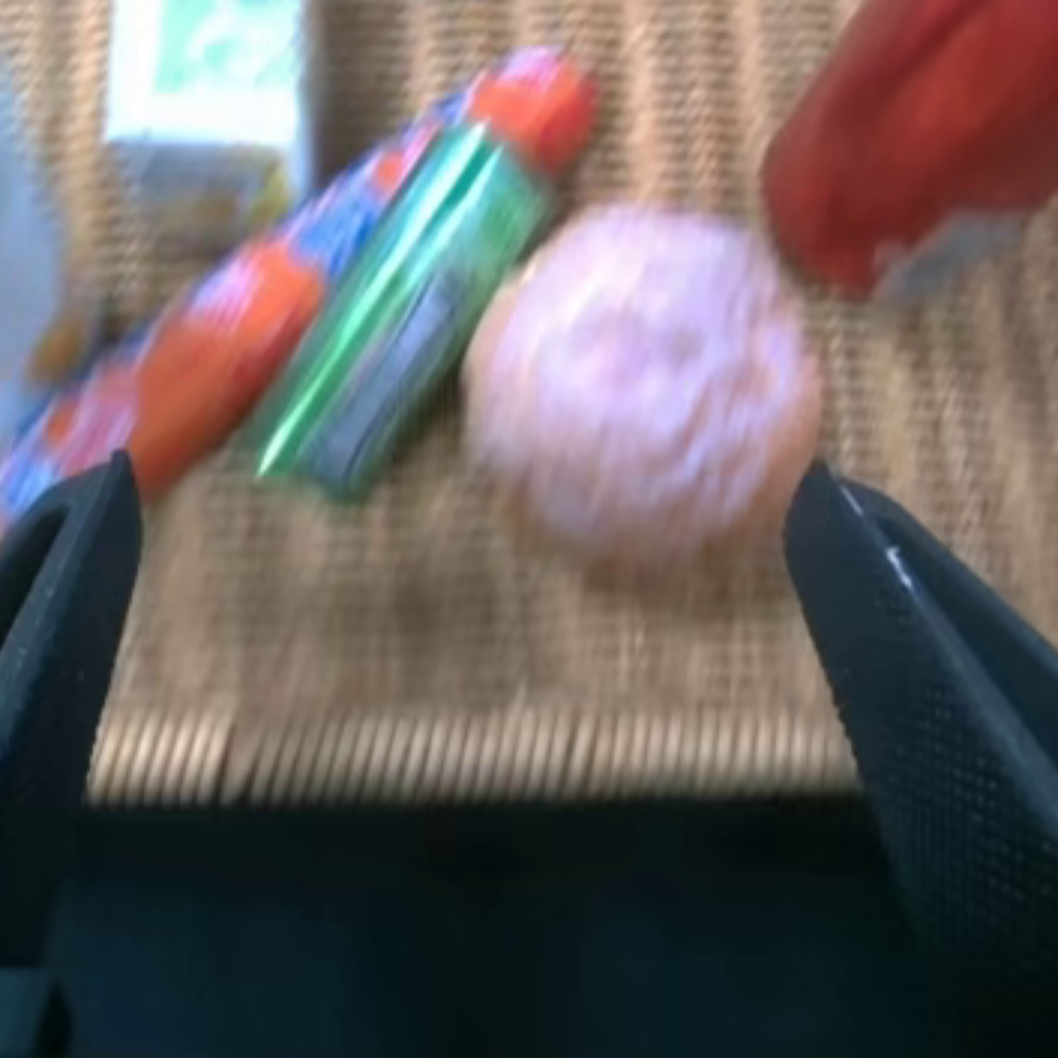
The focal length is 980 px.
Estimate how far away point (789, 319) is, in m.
0.187
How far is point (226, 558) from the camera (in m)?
0.229
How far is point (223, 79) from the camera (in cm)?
20.3
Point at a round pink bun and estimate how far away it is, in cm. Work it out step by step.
Pixel: (642, 418)
Edges: (463, 383), (819, 383)
Apparent span = 819 − 463 = 356 px
Physical span ≈ 6.9 cm
Distance from the camera = focal length × physical span ÷ apparent span = 980 × 6.9 ÷ 356 = 19.0 cm
